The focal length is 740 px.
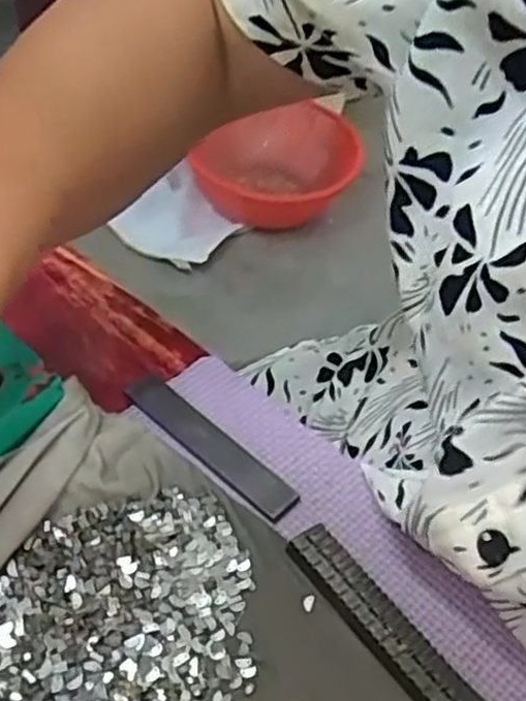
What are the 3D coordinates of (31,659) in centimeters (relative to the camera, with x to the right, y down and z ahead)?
(-8.6, 11.6, 25.9)

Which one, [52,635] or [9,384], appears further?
[9,384]

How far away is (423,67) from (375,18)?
2.6 cm

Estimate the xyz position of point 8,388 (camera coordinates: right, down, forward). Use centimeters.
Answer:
(-10.5, 1.7, 30.0)

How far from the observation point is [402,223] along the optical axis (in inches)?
12.58

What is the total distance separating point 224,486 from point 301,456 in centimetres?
4.3

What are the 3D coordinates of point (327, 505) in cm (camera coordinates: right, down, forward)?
(2.8, 7.2, 33.5)

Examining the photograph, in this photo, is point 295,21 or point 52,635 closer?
point 52,635

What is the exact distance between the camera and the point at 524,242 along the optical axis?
0.839 feet

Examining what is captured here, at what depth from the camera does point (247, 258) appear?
153.5 centimetres

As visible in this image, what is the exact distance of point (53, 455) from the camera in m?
0.308

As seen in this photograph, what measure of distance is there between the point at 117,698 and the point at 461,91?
0.249m

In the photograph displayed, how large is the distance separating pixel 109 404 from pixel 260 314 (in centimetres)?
110.2

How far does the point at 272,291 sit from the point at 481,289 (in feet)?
4.042

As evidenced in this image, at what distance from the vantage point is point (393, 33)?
0.963ft

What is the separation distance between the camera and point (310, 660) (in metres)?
0.282

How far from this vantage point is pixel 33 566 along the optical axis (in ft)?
0.942

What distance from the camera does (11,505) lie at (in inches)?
11.56

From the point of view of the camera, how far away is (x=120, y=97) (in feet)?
0.967

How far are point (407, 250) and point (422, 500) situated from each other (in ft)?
0.350
